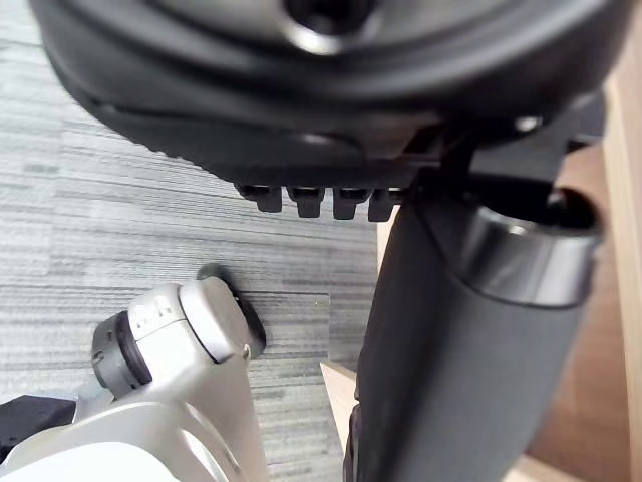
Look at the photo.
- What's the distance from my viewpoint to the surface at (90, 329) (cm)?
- I'd estimate 49.2 centimetres.
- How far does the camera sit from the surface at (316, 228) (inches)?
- It's 24.7 inches away.
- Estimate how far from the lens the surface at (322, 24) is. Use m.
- It's about 0.036 metres away.
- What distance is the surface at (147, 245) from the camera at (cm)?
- Maybe 52.7 centimetres.
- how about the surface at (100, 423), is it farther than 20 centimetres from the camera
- No
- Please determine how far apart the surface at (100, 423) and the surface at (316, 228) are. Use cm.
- Approximately 52.6 centimetres.
